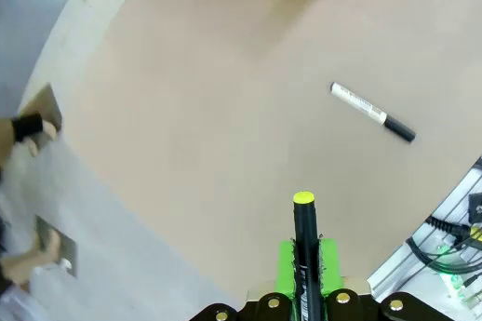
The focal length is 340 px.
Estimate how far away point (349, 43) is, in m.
0.446
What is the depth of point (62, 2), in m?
1.460
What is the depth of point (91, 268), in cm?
171.2
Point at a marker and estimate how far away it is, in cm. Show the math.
Location: (380, 116)
Edges: (330, 85), (414, 138)
Apparent span = sqrt((414 - 330)**2 + (138 - 85)**2) = 99 px
Actual span ~ 14.1 cm
Distance from the camera = focal length * actual span / apparent span = 340 * 14.1 / 99 = 48.4 cm
